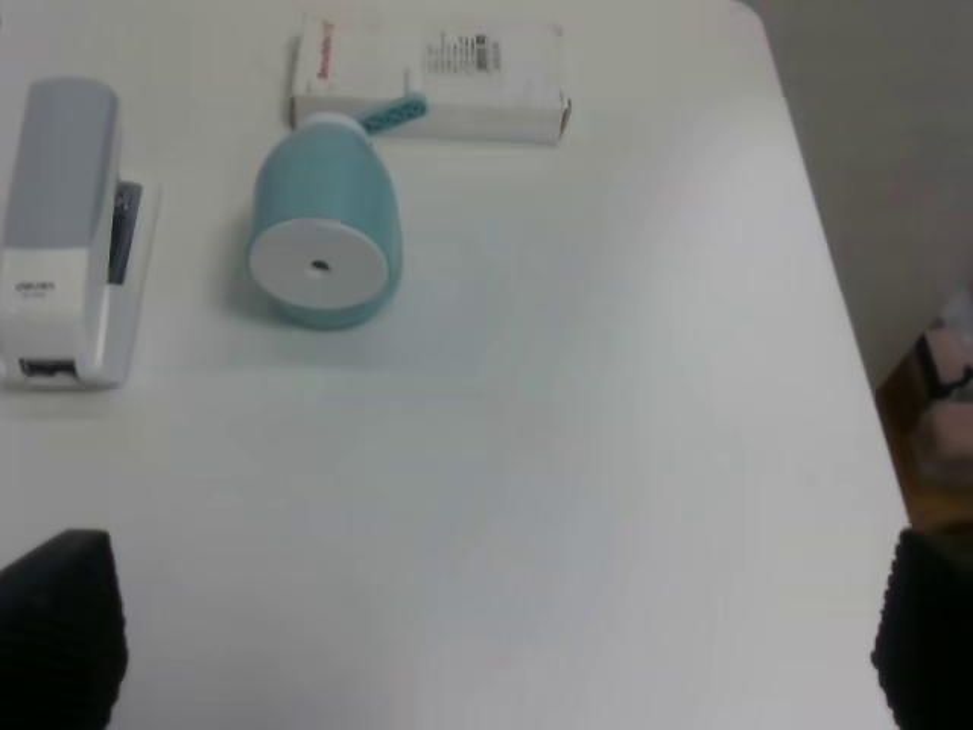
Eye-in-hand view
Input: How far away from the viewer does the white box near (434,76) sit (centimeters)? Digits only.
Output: 52.0
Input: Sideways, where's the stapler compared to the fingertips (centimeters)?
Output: left: 17.1
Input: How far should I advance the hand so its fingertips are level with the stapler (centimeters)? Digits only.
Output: 28.8
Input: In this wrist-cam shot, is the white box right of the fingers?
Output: no
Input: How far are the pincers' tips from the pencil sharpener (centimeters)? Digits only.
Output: 28.3
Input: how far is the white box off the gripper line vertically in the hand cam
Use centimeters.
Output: up: 2.2
